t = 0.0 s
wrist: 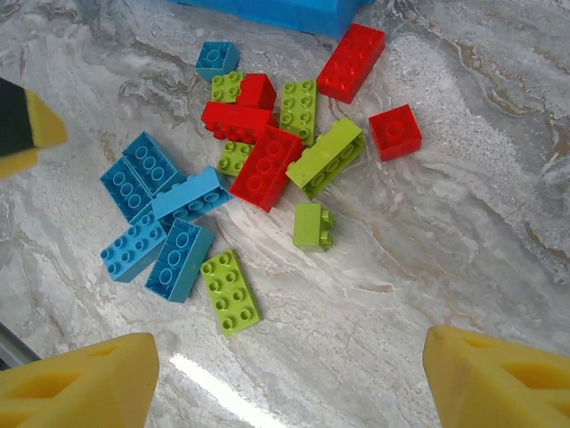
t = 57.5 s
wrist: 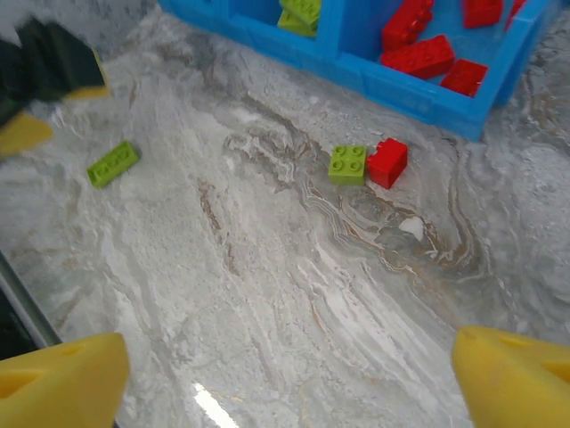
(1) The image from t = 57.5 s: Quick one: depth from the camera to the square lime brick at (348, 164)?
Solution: Approx. 316mm.
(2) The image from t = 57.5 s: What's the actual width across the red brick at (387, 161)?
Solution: Approx. 42mm.
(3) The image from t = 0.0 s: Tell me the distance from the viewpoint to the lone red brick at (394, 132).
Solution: Approx. 263mm.
